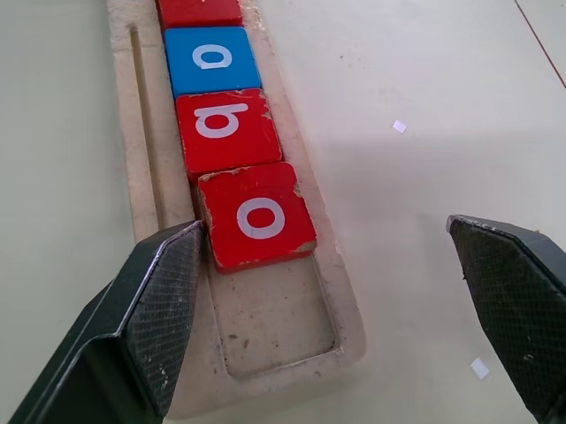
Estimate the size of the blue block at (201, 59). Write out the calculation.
Actual size: about 3.2 cm
Endpoints: (169, 63), (252, 53)
Apparent size = sqrt((252 - 169)^2 + (63 - 53)^2) = 84 px
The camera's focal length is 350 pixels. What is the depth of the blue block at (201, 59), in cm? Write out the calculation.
Distance = focal length * actual size / apparent size = 350 * 3.2 / 84 = 13.3 cm
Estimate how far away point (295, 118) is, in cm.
13.1
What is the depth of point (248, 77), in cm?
12.9
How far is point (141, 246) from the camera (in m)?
0.075
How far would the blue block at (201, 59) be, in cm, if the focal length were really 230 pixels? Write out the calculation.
Distance = focal length * actual size / apparent size = 230 * 3.2 / 84 = 8.8 cm
